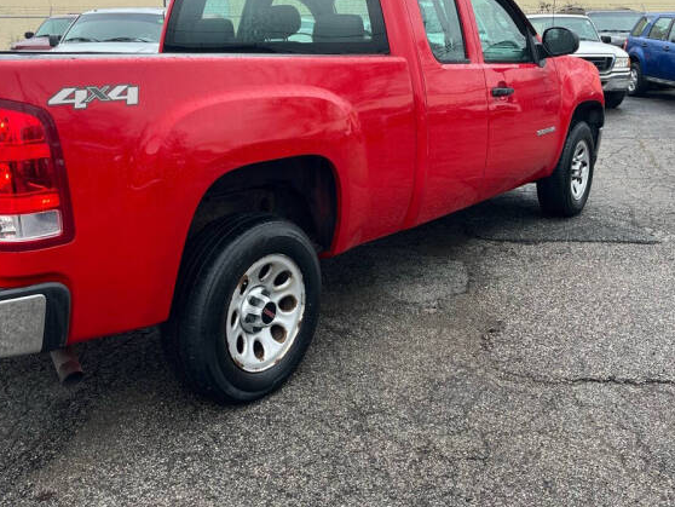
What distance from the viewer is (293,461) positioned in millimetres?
2719

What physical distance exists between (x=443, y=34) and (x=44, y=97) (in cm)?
247

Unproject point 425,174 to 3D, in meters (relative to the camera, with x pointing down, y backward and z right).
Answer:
(-0.41, -3.78, 0.45)

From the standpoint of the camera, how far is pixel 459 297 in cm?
434

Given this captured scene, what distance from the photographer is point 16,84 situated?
2085 mm

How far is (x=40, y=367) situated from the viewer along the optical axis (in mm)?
3409

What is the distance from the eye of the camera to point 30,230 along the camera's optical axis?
220cm

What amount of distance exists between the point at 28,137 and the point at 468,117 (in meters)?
2.58

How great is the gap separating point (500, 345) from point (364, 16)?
1796mm

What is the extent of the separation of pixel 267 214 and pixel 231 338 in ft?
1.74

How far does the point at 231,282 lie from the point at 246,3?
6.33 feet

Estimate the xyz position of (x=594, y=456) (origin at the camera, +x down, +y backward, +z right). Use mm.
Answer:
(747, -2762, 947)

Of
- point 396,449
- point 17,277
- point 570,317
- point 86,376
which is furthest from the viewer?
point 570,317

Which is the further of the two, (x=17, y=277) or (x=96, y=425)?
(x=96, y=425)

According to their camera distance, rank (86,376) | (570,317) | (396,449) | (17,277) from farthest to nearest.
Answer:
(570,317)
(86,376)
(396,449)
(17,277)

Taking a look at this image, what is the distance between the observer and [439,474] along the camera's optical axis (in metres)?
2.64

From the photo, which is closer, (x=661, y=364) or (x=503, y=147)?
(x=661, y=364)

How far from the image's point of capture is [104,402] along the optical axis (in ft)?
10.2

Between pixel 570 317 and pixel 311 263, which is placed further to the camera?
pixel 570 317

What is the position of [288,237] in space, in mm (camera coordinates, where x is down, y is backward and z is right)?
(-66, -3021, -203)

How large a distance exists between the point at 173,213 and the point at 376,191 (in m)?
1.22

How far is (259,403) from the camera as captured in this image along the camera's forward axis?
10.2 ft

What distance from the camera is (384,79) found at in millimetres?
3421
